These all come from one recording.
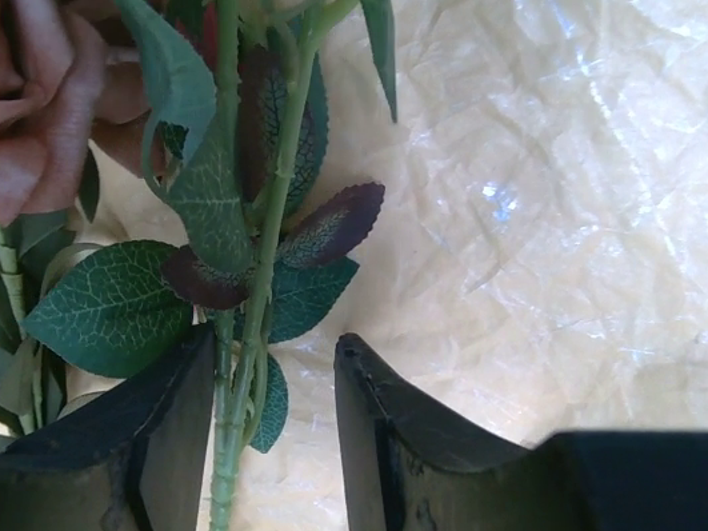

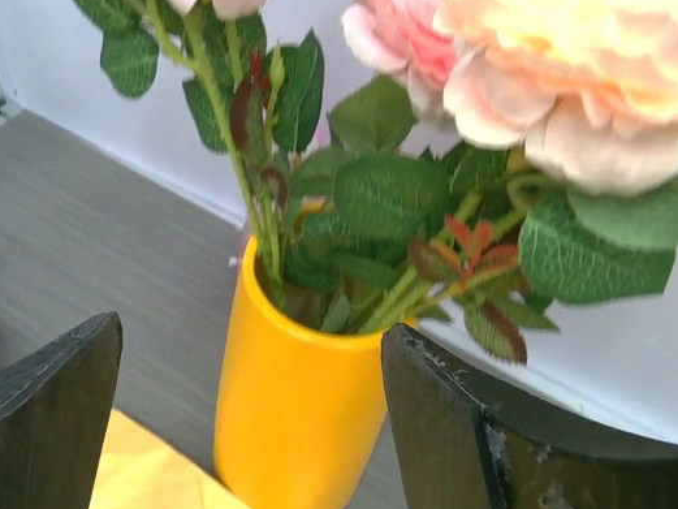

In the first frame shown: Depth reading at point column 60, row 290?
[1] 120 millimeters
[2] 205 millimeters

[1] 120 millimeters

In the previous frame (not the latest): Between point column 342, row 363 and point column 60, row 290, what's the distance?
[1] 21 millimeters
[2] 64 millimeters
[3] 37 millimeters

[2] 64 millimeters

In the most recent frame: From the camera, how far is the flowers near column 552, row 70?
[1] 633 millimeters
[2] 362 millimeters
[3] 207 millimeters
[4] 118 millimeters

[4] 118 millimeters

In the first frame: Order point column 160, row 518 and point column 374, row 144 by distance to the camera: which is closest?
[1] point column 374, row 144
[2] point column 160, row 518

[2] point column 160, row 518

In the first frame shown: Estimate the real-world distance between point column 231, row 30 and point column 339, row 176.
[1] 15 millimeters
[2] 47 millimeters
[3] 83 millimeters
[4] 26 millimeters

[2] 47 millimeters

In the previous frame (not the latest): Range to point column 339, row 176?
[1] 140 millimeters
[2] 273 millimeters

[1] 140 millimeters

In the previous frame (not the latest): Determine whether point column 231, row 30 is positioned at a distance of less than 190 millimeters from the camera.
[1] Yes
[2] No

[1] Yes

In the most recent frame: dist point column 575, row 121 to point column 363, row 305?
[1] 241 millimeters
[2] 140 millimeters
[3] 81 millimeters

[2] 140 millimeters

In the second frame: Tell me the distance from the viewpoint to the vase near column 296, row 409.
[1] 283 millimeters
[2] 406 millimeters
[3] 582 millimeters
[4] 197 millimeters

[1] 283 millimeters

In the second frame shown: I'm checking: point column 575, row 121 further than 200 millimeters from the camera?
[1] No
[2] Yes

[1] No

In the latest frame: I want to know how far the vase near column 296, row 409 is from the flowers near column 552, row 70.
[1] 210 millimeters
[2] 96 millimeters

[1] 210 millimeters

